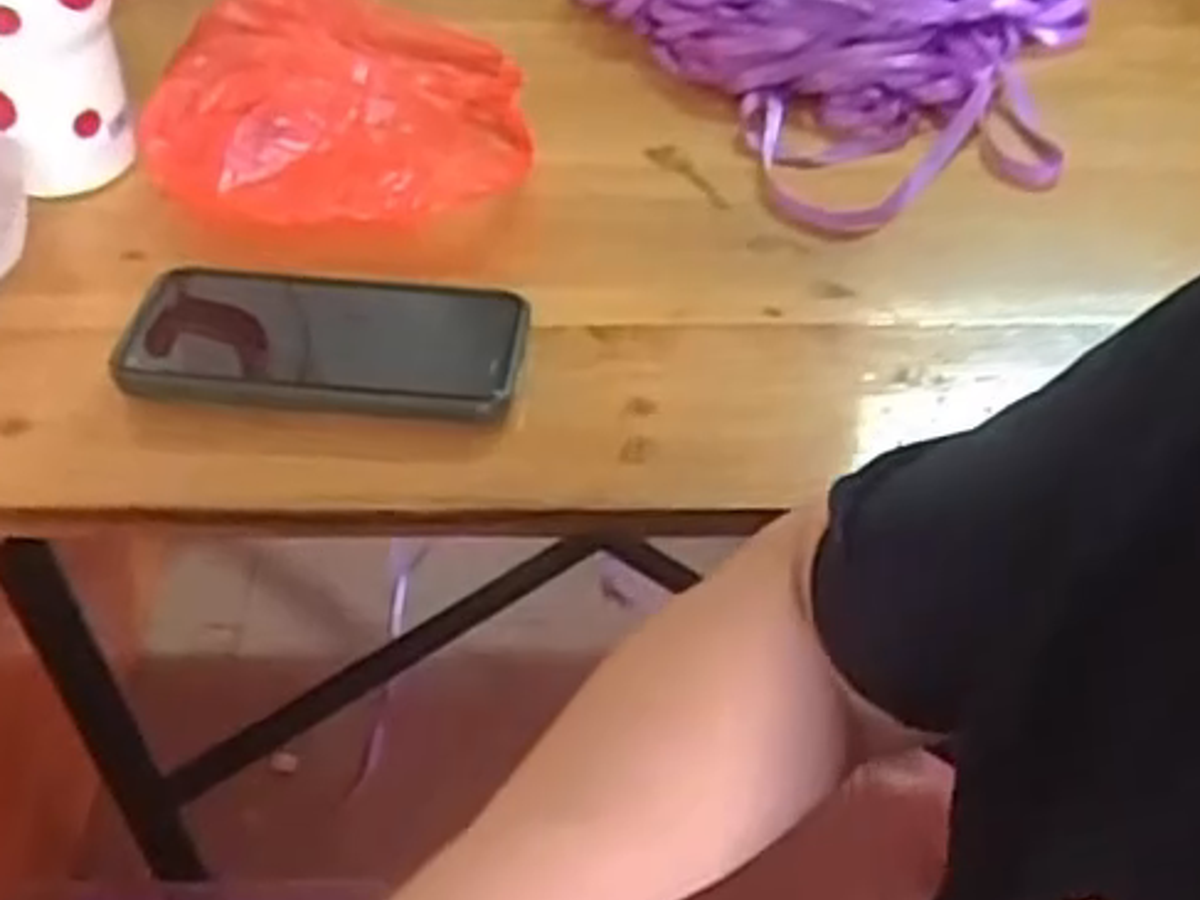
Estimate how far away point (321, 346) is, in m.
0.574
